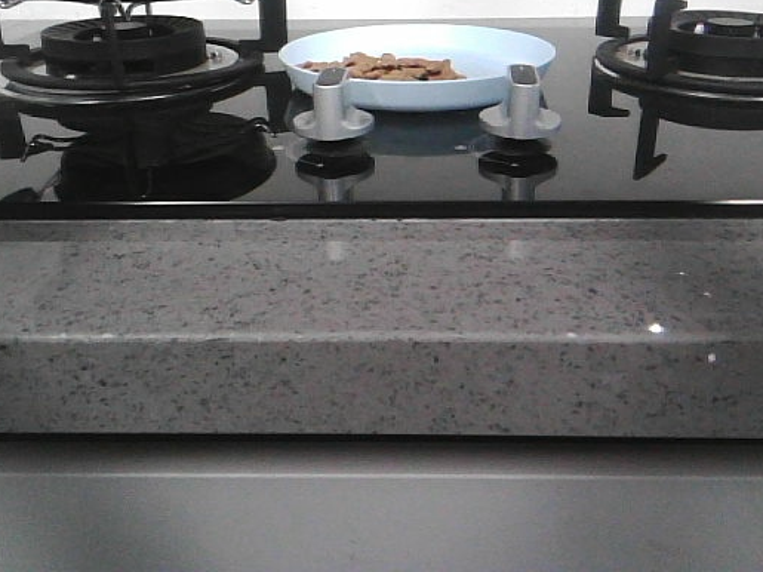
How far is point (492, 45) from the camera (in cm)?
55.0
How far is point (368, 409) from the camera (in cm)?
24.5
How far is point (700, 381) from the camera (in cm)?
23.8
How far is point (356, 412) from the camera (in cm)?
24.6
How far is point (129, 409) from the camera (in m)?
0.248
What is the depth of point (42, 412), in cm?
24.8
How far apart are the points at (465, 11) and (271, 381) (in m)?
0.616
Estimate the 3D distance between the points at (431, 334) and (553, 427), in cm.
5.5
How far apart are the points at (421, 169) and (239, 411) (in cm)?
62.5
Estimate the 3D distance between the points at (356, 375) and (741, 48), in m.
0.362
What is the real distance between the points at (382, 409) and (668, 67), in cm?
32.5
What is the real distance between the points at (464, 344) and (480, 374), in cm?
1.2
